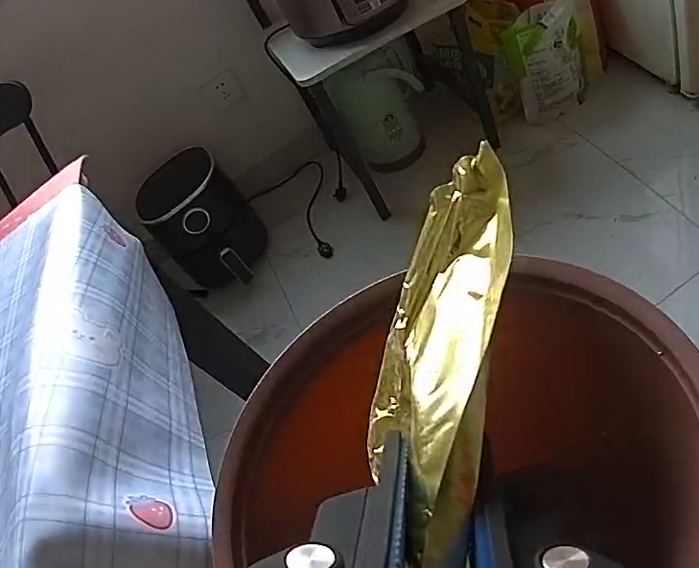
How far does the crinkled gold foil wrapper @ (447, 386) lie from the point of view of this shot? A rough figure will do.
Around 4 inches
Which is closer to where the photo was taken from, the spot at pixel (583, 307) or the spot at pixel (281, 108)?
The spot at pixel (583, 307)
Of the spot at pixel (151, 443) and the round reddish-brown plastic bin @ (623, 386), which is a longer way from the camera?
The spot at pixel (151, 443)
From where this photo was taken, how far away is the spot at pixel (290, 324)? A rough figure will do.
Around 53 inches
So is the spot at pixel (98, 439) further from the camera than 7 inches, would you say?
Yes
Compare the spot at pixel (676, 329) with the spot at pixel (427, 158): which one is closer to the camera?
The spot at pixel (676, 329)
